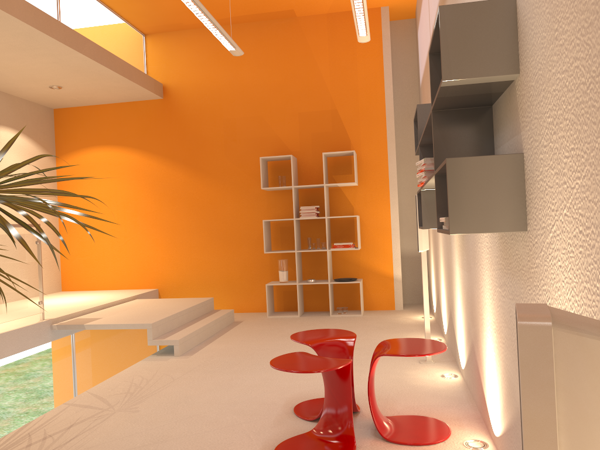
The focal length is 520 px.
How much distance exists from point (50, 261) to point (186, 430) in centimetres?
515

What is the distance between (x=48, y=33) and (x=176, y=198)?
110 inches

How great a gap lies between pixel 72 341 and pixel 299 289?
2637mm

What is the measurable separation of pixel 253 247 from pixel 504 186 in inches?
210

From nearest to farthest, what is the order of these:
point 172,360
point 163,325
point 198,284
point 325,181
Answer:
1. point 172,360
2. point 163,325
3. point 325,181
4. point 198,284

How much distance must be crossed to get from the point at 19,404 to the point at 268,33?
5124 millimetres

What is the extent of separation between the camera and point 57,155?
7388 millimetres

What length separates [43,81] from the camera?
6095mm

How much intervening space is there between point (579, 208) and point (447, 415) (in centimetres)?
204

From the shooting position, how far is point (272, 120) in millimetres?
6849

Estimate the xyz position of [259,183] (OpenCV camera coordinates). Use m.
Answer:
(-0.54, -0.55, 6.88)

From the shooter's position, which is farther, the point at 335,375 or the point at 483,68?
the point at 335,375

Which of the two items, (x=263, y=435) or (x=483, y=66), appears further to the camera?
(x=263, y=435)

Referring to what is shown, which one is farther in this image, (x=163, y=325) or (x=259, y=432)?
(x=163, y=325)

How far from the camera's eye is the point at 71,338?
5246 millimetres

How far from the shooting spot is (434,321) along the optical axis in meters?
5.72

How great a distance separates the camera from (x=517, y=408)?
79.2 inches

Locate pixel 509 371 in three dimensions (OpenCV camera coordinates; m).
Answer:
(0.86, 0.60, 2.13)

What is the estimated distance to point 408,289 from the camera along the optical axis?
7.04 meters

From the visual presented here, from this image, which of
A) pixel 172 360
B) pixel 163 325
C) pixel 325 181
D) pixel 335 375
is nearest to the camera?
pixel 335 375

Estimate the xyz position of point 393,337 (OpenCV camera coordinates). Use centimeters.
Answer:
(90, 109, 503)

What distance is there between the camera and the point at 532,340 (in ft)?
1.58

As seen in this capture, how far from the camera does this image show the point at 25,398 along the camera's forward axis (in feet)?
15.0
